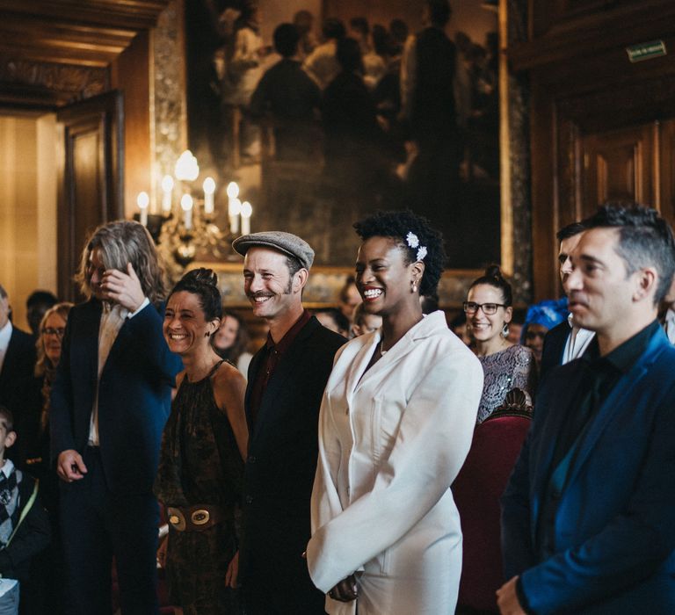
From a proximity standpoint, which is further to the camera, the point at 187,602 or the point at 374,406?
the point at 187,602

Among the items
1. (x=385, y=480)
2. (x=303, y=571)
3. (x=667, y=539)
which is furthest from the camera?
(x=303, y=571)

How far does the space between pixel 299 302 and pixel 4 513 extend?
187 centimetres

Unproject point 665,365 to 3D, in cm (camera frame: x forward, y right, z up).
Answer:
(209, 72, -13)

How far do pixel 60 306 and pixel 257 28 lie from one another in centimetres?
492

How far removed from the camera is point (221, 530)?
353cm

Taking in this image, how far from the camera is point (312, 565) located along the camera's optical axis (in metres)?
2.68

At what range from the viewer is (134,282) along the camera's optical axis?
408 cm

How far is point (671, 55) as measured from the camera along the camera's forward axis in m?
8.89

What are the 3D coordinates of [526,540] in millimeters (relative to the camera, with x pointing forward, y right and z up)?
(2270, 451, -556)

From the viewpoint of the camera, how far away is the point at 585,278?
217 cm

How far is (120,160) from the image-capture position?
815cm

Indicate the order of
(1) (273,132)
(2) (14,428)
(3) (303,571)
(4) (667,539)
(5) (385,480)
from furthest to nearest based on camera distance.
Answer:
(1) (273,132)
(2) (14,428)
(3) (303,571)
(5) (385,480)
(4) (667,539)

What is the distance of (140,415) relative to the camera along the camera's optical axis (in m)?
4.09

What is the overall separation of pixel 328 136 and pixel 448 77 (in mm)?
1643

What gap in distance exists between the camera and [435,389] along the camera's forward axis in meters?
2.68

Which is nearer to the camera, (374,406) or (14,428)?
(374,406)

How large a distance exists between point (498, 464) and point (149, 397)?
62.8 inches

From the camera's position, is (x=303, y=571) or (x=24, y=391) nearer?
(x=303, y=571)

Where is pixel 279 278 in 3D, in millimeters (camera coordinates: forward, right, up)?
(3332, -201, 100)

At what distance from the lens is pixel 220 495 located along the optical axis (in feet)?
11.7

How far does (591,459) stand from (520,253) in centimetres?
876

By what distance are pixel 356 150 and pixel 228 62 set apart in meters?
1.62
